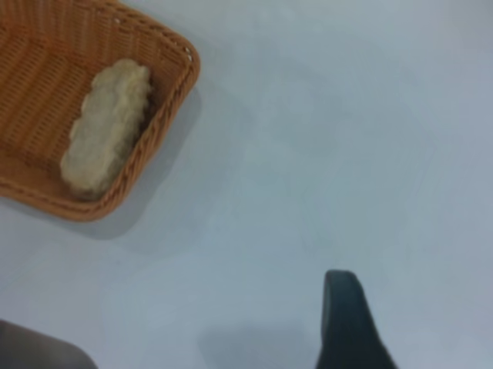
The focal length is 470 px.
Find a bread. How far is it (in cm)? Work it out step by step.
Location: (105, 132)
Edge pixels: (78, 196), (133, 61)
Span in pixels = √((133 − 78)² + (196 − 61)²) = 146 px
Physical span ≈ 14.8 cm
Depth = focal length × physical span ÷ span in pixels = 470 × 14.8 ÷ 146 = 47.6 cm
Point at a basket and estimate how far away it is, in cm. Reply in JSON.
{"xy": [57, 42], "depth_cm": 50.6}
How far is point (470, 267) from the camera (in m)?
0.509
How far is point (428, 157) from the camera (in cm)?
54.1
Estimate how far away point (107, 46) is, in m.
0.486
